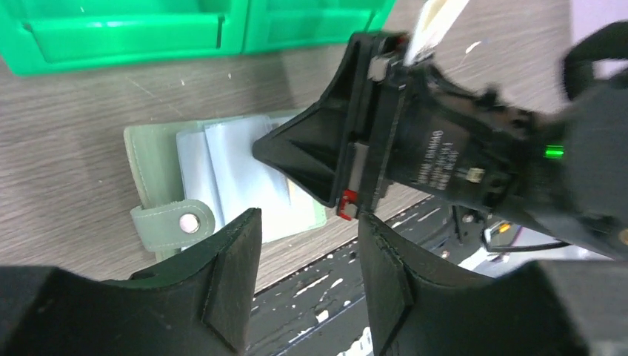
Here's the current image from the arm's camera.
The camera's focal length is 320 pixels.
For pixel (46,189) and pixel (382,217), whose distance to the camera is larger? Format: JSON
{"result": "pixel (382,217)"}
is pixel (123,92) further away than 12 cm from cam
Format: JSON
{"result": true}
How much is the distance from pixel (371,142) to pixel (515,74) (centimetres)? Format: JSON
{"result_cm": 41.2}
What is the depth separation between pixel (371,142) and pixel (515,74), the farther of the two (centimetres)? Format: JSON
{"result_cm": 29.3}
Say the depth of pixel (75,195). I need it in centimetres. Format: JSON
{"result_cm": 19.6}
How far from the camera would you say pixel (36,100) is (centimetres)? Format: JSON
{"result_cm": 18.2}
